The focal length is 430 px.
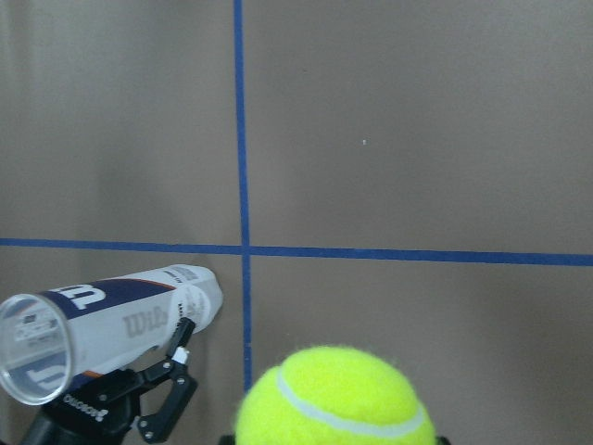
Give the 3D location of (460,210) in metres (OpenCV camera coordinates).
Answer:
(0.151, -0.009, 0.394)

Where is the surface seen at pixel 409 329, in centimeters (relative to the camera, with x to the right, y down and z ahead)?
(10.8, 10.5, 41.2)

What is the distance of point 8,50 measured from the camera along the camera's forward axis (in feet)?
1.884

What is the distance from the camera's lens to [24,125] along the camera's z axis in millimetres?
569

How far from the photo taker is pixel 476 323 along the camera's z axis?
1.286 ft

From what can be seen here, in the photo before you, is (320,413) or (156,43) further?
(156,43)

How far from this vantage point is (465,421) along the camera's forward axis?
0.397m

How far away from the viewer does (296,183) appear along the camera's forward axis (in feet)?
1.460

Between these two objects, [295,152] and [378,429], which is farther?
[295,152]

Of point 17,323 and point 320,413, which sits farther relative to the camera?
point 17,323

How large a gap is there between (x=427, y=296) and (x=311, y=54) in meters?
0.266

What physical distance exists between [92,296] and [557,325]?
15.11 inches

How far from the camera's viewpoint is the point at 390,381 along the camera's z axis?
0.492 feet

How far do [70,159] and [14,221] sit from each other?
12.9 cm

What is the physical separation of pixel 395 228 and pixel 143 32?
36.9 centimetres

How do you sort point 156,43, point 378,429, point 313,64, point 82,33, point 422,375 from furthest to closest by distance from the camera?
point 82,33 > point 156,43 > point 313,64 > point 422,375 > point 378,429

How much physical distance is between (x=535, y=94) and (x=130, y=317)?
388 millimetres

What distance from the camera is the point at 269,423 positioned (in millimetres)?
135

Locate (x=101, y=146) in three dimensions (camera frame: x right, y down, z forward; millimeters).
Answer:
(-241, -91, 527)

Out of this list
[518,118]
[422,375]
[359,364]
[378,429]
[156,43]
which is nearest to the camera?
[378,429]

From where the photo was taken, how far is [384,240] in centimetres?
41.7

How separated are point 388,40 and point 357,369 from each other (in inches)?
13.82

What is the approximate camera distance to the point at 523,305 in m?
0.379
